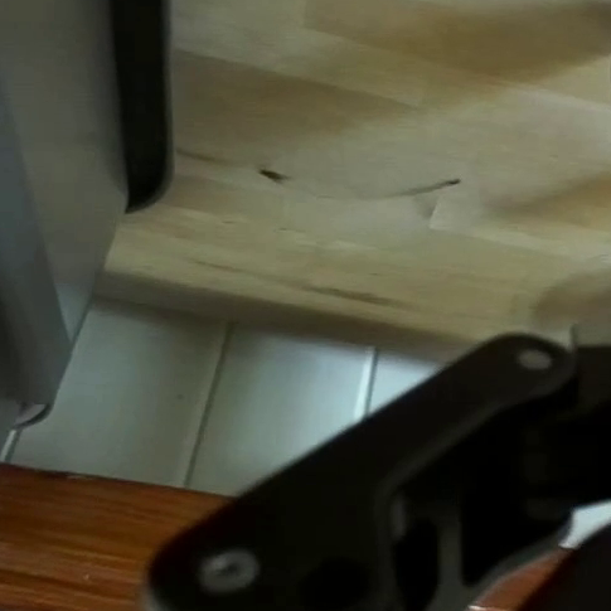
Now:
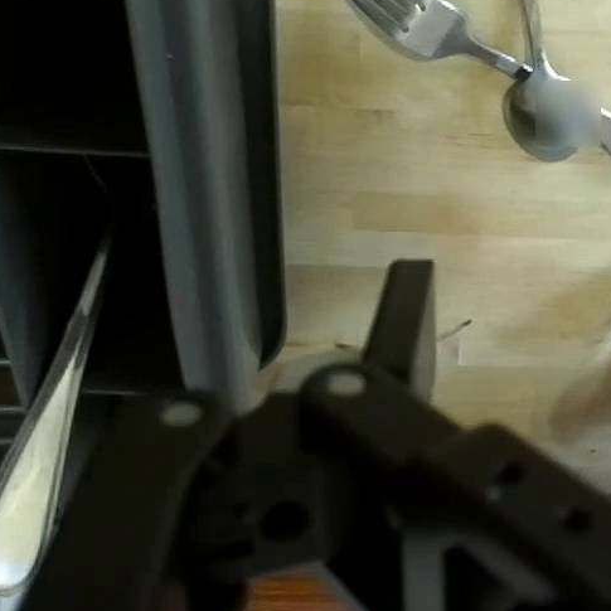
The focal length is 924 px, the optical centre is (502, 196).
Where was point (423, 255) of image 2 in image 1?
[405, 84]
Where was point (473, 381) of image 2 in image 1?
[445, 247]
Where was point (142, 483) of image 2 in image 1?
on the gripper
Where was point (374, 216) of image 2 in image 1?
[342, 16]
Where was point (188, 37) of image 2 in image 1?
out of view
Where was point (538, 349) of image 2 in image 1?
[542, 231]
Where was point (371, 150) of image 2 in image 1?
out of view
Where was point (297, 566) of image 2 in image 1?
on the gripper
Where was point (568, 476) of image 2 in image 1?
on the gripper
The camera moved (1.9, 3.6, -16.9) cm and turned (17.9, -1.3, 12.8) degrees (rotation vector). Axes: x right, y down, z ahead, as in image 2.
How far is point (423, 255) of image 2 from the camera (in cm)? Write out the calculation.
In image 1: (405, 84)
Lens distortion: small
With the camera's turn undone = (405, 84) rotated by (-17.9, 1.3, -12.8) degrees = (435, 395)
Shift in y = 395 − 255 = 140 px
Pixels from centre = 395 − 196 = 199 px
Depth = (focal length × move down − pixels from centre × move ahead) ÷ shift = (924 × 3.6 − 199 × (-16.9)) ÷ 140 = (3326.4 − (-3363.1)) ÷ 140 = 6689.5 ÷ 140 = 47.8 cm
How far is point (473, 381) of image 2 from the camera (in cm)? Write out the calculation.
In image 1: (445, 247)
Lens distortion: small
With the camera's turn undone = (445, 247) rotated by (-17.9, 1.3, -12.8) degrees = (510, 559)
Shift in y = 559 − 381 = 178 px
Pixels from centre = 559 − 196 = 363 px
Depth = (focal length × move down − pixels from centre × move ahead) ÷ shift = (924 × 3.6 − 363 × (-16.9)) ÷ 178 = (3326.4 − (-6134.7)) ÷ 178 = 9461.1 ÷ 178 = 53.2 cm
